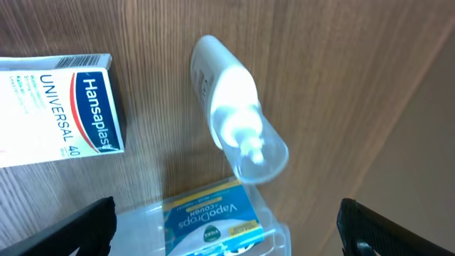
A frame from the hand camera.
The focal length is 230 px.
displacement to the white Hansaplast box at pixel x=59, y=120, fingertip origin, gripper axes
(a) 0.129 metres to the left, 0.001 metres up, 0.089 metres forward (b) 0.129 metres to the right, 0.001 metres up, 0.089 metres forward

(a)

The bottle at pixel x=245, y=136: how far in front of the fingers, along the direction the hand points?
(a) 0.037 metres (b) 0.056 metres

(a)

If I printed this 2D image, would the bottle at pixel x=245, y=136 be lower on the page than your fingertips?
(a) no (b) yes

(a)

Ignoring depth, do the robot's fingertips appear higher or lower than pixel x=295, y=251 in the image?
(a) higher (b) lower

(a)

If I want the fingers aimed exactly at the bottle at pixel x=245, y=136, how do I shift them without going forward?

0.010 metres to the right, 0.015 metres up

